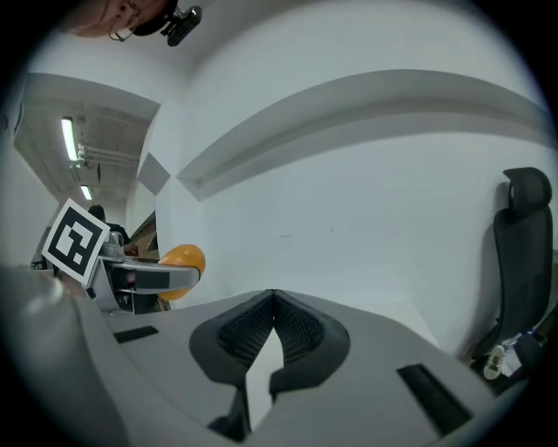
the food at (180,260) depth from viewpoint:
6 in
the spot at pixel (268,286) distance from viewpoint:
22 in
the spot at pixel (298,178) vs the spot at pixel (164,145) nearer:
the spot at pixel (298,178)
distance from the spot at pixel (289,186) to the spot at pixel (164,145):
33 in
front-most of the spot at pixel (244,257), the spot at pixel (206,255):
the spot at pixel (244,257)
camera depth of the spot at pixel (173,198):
25 in
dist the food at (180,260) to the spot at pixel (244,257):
19 in
